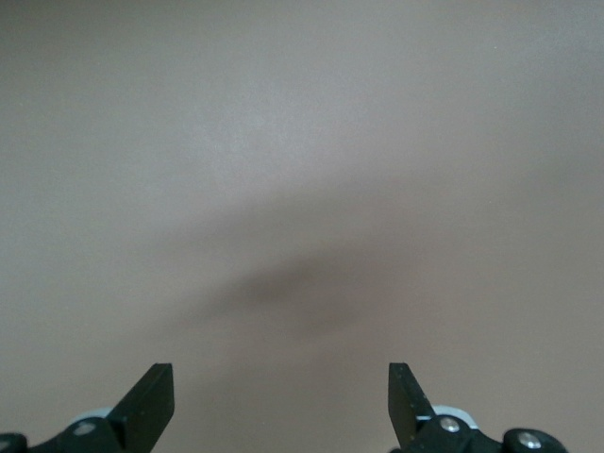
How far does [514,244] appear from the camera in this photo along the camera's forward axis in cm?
38.7

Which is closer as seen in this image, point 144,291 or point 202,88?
point 202,88

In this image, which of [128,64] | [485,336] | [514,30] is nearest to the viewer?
[128,64]

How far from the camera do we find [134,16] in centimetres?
31.5

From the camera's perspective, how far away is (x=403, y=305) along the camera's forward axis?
38.4 centimetres

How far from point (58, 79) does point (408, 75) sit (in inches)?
12.46

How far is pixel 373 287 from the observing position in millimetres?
378

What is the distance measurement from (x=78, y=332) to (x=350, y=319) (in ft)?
0.884

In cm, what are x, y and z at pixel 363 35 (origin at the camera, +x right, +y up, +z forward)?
(5.5, 18.2, 33.8)

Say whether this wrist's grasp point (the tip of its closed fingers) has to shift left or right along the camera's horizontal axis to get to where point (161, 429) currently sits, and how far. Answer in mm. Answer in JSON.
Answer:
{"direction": "left", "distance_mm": 43}

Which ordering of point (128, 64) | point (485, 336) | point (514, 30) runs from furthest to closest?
point (485, 336)
point (514, 30)
point (128, 64)

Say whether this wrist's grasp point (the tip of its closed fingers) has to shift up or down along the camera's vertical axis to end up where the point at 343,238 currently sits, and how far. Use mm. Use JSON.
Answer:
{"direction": "up", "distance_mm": 55}

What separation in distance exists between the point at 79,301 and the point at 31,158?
138mm

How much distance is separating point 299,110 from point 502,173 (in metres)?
0.217

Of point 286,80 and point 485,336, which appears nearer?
point 286,80

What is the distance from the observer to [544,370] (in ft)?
1.364

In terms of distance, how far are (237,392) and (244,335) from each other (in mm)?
64

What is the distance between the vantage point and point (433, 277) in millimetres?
383

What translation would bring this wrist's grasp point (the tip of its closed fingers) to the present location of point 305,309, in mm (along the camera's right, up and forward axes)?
(11, -18, 209)

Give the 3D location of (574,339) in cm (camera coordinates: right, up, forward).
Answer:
(30.7, -12.4, 41.3)

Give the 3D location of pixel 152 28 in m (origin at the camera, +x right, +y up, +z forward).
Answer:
(-0.134, 0.177, 0.318)

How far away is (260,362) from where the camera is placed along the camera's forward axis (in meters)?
0.378

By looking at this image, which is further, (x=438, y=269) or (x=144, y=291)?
(x=438, y=269)

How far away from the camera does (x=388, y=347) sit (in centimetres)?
39.0

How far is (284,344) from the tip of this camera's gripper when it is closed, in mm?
220

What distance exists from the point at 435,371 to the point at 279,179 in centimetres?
26.9

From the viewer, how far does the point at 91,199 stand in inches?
13.20
